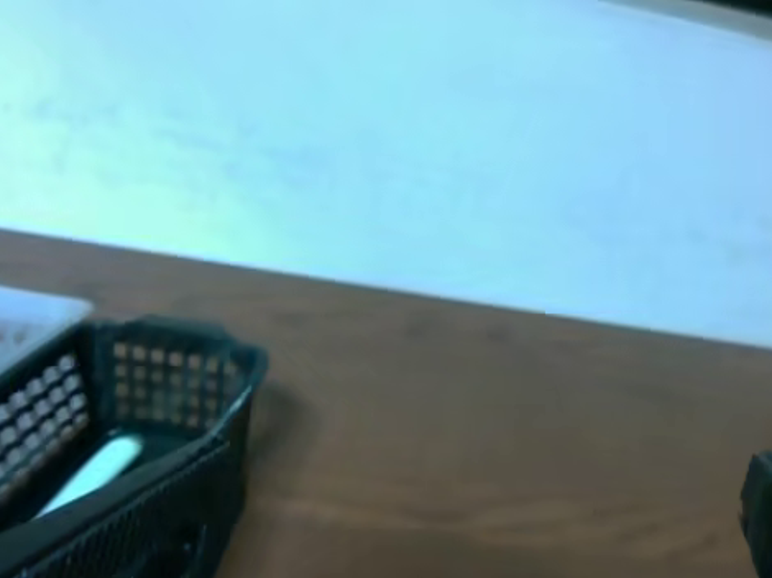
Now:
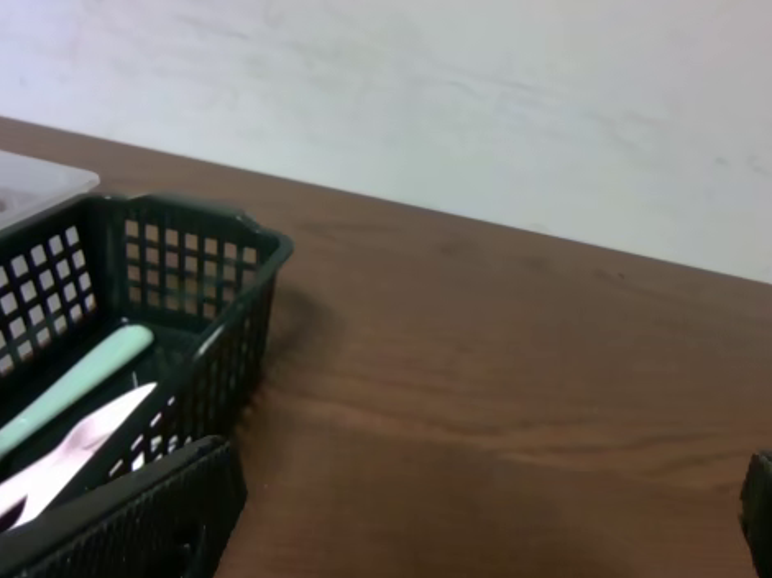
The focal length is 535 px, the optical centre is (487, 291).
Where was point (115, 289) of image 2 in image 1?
[104, 403]
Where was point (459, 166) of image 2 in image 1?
[424, 250]
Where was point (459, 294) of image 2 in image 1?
[428, 377]
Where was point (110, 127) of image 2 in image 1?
[92, 230]
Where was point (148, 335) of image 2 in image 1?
[136, 448]
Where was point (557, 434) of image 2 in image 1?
[521, 513]
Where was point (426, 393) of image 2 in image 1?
[398, 481]
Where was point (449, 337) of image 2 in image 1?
[419, 422]
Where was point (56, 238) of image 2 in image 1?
[50, 369]
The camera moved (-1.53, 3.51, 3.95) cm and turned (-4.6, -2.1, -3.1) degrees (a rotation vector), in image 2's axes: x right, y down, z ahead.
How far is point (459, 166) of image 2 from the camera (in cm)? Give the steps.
In image 1: (424, 250)
Lens distortion: small
With the camera's turn undone = (424, 250) rotated by (4.6, 2.1, 3.1) degrees = (447, 204)
Parallax in y = 204 - 166 = 38 px
Pixels from centre = 204 - 291 = -87 px
Depth = (focal length · move down - pixels from centre · move ahead) / parallax = (535 · 3.51 - (-87) · 3.95) / 38 = (1877.85 - (-343.65)) / 38 = 2221.5 / 38 = 58.5 cm
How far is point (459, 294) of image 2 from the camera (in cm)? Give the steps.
In image 1: (428, 377)
Lens distortion: small
With the camera's turn undone = (428, 377) rotated by (4.6, 2.1, 3.1) degrees = (445, 330)
Parallax in y = 330 - 294 = 36 px
Pixels from centre = 330 - 291 = 39 px
Depth = (focal length · move down - pixels from centre · move ahead) / parallax = (535 · 3.51 - 39 · 3.95) / 36 = (1877.85 - 154.05) / 36 = 1723.8 / 36 = 47.9 cm
